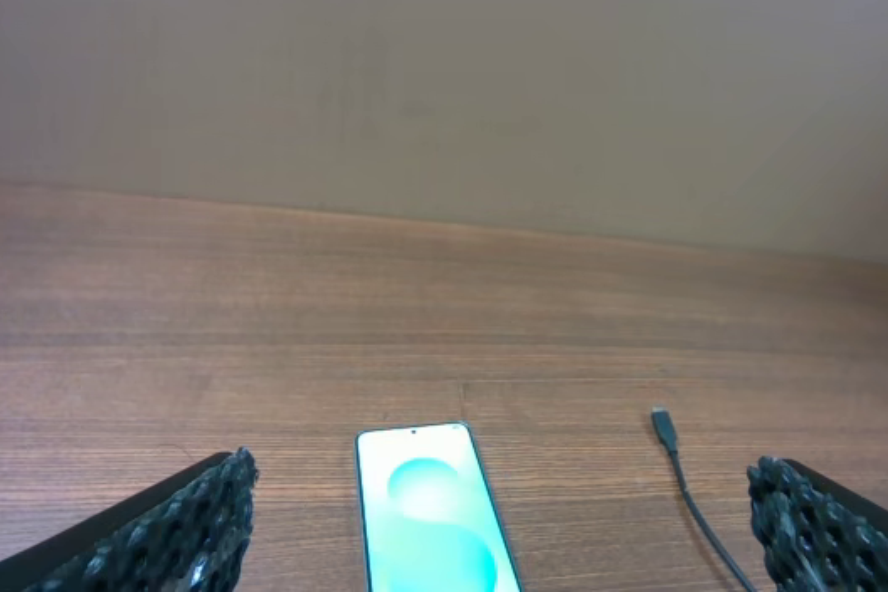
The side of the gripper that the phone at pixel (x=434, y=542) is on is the left.
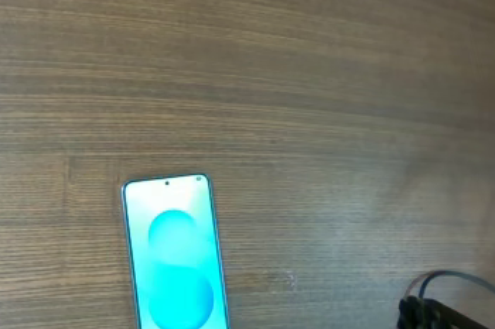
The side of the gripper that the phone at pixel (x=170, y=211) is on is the left.
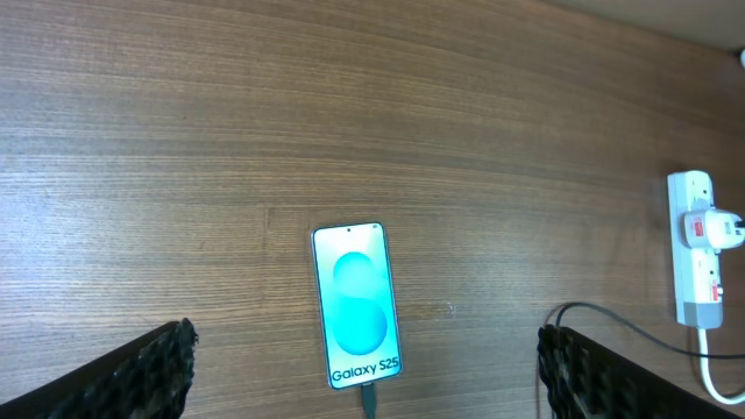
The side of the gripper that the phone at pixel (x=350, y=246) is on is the left.
